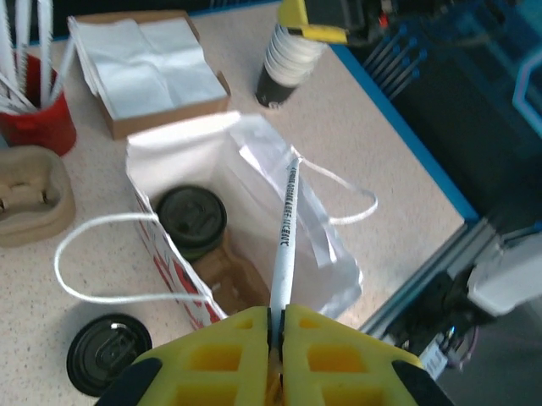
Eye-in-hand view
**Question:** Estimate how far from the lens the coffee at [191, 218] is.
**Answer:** 400 millimetres

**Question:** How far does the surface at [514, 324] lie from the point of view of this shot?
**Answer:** 683 millimetres

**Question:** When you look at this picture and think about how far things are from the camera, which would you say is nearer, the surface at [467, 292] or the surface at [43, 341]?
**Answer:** the surface at [43, 341]

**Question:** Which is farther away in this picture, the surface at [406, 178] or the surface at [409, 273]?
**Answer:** the surface at [406, 178]

